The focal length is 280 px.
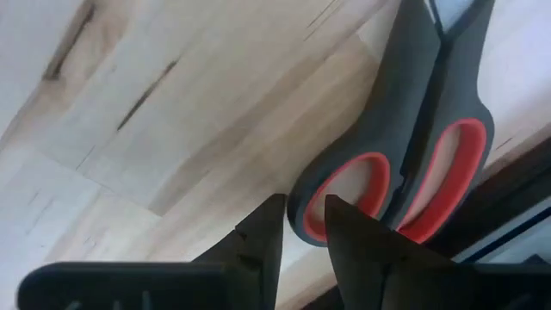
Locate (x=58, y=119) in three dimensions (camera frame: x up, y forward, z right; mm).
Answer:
(10, 74, -58)

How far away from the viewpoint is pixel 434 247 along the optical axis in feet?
0.399

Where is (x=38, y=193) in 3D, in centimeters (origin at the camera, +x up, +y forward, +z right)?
(-1.1, 8.4, -7.2)

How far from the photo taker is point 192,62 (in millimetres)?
72

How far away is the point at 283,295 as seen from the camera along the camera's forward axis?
0.439ft

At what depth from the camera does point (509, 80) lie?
3.50 inches

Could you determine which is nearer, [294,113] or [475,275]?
[475,275]

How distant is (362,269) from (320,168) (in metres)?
0.034

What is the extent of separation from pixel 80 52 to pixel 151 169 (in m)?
0.036

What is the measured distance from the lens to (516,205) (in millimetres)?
110

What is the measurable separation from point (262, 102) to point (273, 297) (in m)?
0.056

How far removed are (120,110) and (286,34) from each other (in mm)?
49

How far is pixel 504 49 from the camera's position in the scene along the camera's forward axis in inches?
3.26

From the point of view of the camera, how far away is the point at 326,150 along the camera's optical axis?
0.091 meters

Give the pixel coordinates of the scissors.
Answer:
(405,164)

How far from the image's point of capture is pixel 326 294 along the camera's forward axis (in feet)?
0.456

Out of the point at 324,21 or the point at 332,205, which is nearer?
the point at 324,21
